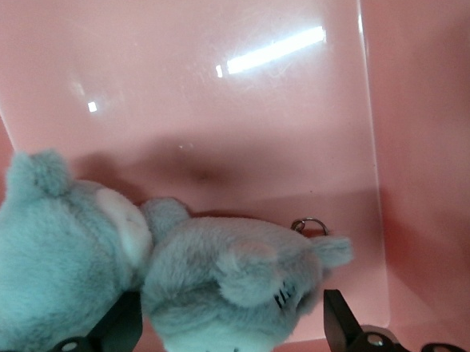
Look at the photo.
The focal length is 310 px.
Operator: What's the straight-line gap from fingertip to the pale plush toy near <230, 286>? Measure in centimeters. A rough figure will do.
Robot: Close to 4 cm.
